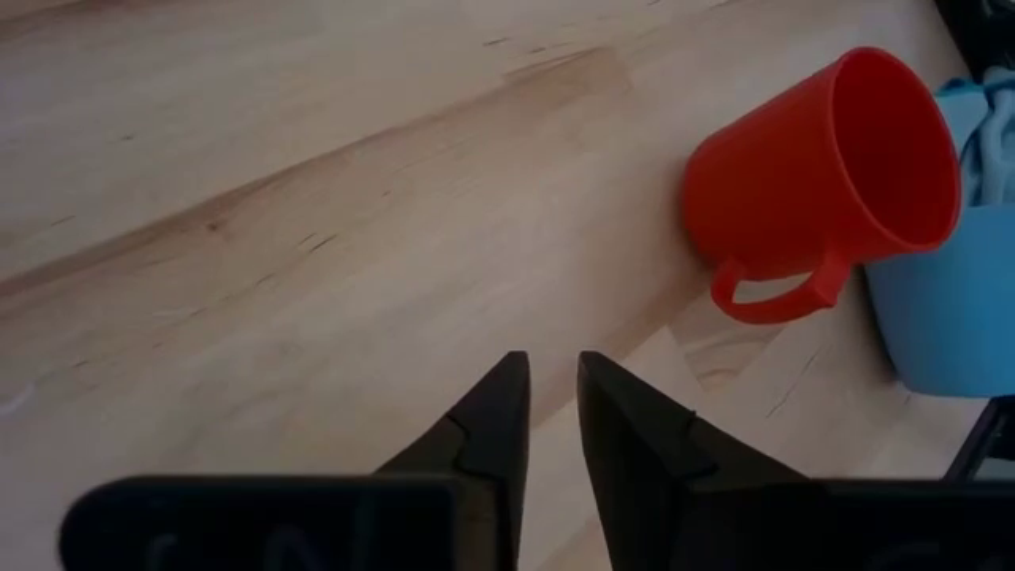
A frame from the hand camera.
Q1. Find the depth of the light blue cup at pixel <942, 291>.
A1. Approximately 28.4 cm.

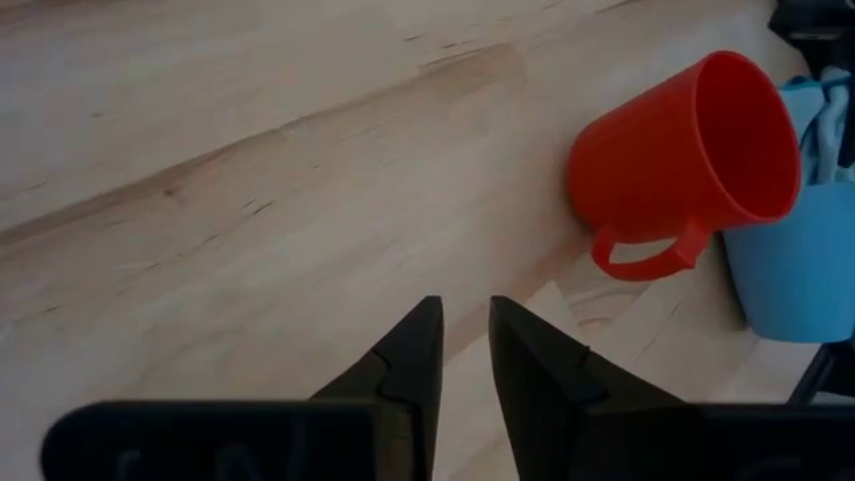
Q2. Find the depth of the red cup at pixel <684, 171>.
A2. Approximately 19.4 cm.

